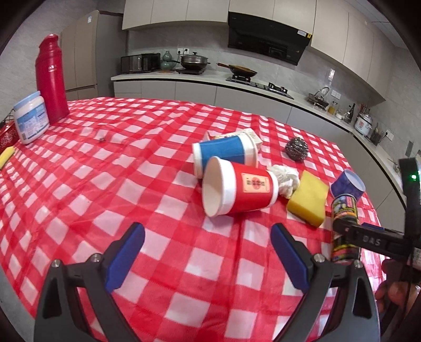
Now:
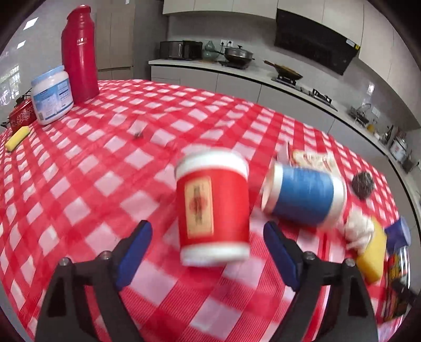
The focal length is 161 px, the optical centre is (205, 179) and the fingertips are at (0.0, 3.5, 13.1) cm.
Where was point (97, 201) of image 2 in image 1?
[76, 182]
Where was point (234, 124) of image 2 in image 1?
[173, 121]
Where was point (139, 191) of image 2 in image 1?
[103, 172]
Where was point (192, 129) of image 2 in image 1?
[140, 130]
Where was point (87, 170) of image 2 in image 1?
[67, 166]
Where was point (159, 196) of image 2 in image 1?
[116, 172]
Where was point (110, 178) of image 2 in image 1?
[84, 168]
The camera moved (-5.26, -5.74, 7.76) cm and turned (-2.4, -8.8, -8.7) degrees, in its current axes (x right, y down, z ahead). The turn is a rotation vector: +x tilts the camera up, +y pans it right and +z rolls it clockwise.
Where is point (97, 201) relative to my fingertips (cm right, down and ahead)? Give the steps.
Same point in image 1: (76, 182)
Lens distortion: too large to triangulate
Estimated depth ≈ 15.1 cm
Right of the camera ≈ -12.1 cm
Down from the camera ≈ 2.4 cm
Offset = (right, down, depth) - fingertips = (-12.1, 2.4, 15.1) - (0.0, 3.5, 13.1) = (-12.1, -1.1, 2.0) cm
If I closed now, would that point be between the fingertips? no
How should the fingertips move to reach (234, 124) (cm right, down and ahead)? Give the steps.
Same point in image 1: (173, 121)
Lens distortion: too large to triangulate
Estimated depth ≈ 29.5 cm
Right of the camera ≈ 5.5 cm
Down from the camera ≈ -10.8 cm
Offset = (right, down, depth) - fingertips = (5.5, -10.8, 29.5) - (0.0, 3.5, 13.1) = (5.5, -14.3, 16.4) cm
If I closed now, would that point be between the fingertips? no
